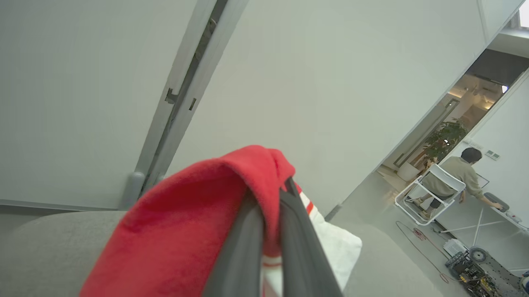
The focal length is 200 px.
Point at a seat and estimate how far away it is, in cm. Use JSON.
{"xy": [436, 170], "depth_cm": 244.7}
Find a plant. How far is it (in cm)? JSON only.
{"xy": [445, 137], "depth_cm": 358.4}
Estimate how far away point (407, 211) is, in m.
2.895
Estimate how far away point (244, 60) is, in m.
0.507
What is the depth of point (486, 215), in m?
2.496
